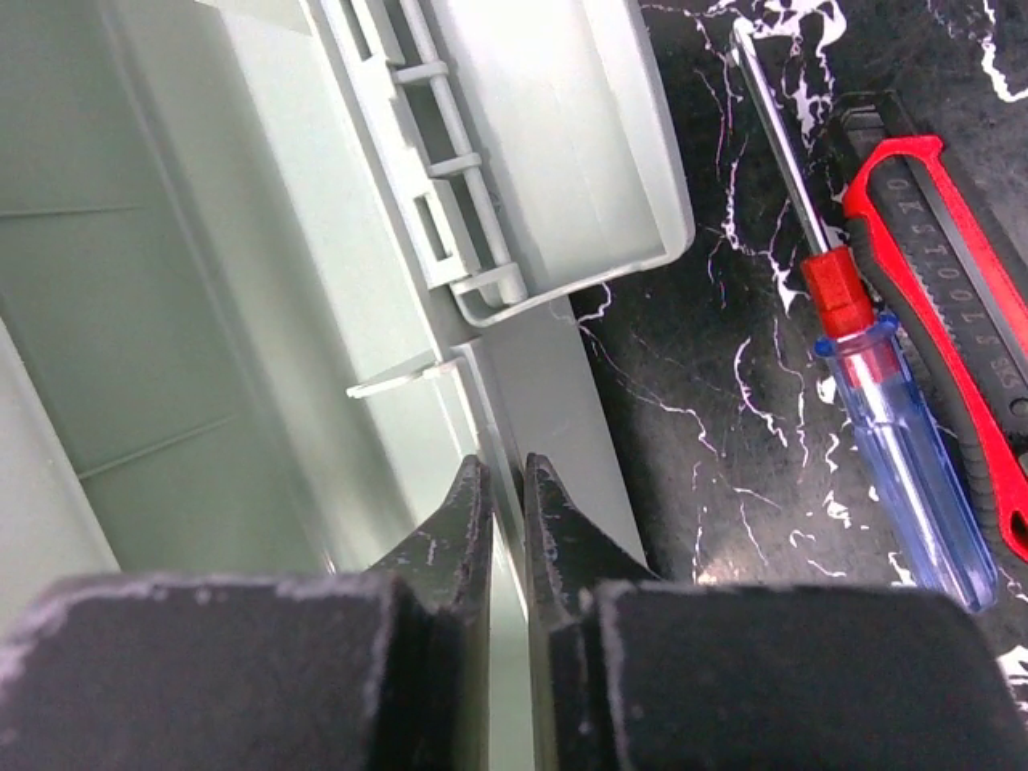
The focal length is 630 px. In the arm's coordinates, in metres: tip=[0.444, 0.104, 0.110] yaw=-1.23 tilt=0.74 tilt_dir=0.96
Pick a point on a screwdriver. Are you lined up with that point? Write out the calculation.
Screwdriver: pixel (922, 497)
Spot straight below the gripper: (512, 474)
Error right in the picture ≈ 0.092 m
Error up in the picture ≈ -0.023 m
Picture right, in the arm's axes = (cos(yaw), sin(yaw)) = (cos(-1.23), sin(-1.23)) = (0.334, -0.942)
Picture up, in the arm's axes = (-sin(yaw), cos(yaw)) = (0.942, 0.334)
Move = error right × picture right + error up × picture up = 0.092 × (0.334, -0.942) + (-0.023) × (0.942, 0.334) = (0.009, -0.094) m
Goal = tip + move = (0.444, 0.104) + (0.009, -0.094) = (0.453, 0.010) m
Length of the move = √(0.009² + (-0.094)²) = 0.094 m
Lined up (within 0.02 m)? 0.094 ≥ 0.02, so no
